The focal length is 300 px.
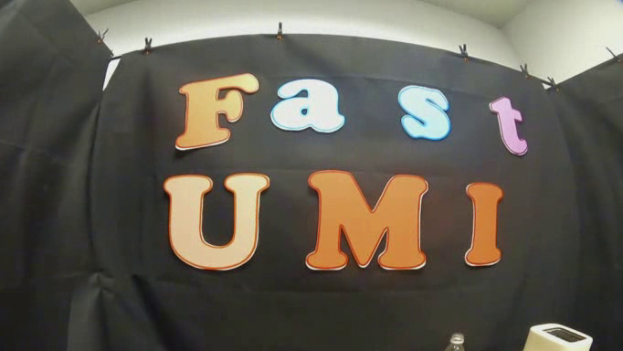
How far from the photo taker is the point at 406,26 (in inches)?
46.27

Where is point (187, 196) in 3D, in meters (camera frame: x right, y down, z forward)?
(-0.362, 0.062, 0.803)

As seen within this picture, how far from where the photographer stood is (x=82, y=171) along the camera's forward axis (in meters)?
0.74

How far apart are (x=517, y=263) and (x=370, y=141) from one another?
2.364 ft

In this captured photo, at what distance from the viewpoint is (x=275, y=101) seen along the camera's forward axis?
0.92m

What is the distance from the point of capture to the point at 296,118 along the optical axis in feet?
2.99

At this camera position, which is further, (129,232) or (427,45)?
(427,45)

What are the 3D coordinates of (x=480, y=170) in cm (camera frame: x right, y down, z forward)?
(58.5, -4.7, 89.7)

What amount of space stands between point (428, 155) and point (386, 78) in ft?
1.15

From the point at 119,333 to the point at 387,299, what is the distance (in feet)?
2.77

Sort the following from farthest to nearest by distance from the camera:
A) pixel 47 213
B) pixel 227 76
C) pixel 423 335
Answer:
1. pixel 227 76
2. pixel 423 335
3. pixel 47 213

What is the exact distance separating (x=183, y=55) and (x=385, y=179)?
901mm

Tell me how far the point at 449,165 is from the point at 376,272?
0.46 meters

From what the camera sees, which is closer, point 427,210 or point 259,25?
point 427,210

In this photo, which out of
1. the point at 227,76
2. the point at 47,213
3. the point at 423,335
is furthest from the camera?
the point at 227,76

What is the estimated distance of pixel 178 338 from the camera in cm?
69.0

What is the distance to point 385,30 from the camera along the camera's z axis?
45.45 inches

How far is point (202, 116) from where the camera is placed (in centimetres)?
89.3

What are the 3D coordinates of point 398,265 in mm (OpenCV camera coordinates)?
(262, 290, 793)

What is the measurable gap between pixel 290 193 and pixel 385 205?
28.0cm

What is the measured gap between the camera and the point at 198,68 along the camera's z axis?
0.96m

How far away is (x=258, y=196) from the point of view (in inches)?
32.31
